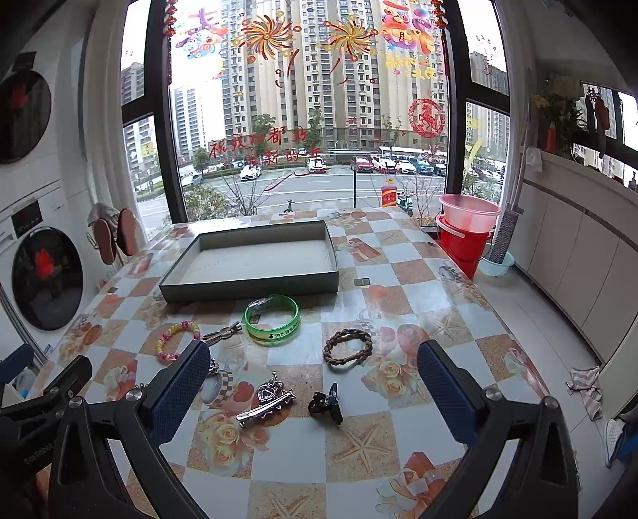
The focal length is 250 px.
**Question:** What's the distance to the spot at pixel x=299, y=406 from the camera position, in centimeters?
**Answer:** 21.3

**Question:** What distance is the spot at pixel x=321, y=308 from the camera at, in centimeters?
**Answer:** 33.6

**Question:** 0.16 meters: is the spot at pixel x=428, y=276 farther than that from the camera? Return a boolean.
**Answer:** true

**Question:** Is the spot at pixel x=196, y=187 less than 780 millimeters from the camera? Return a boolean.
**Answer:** false

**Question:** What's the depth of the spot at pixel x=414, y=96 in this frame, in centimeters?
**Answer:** 105.4

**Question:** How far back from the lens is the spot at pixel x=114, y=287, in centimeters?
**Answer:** 40.6

